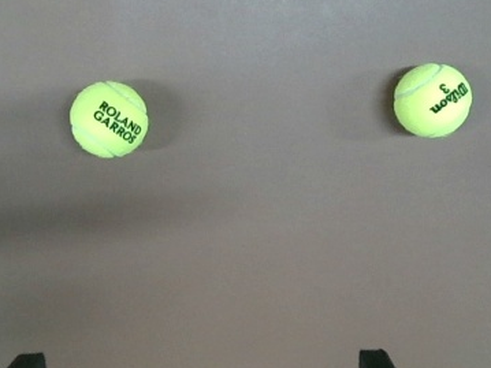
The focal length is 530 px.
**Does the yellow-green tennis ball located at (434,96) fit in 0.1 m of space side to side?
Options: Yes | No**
Yes

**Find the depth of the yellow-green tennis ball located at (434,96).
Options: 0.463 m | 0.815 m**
0.463 m

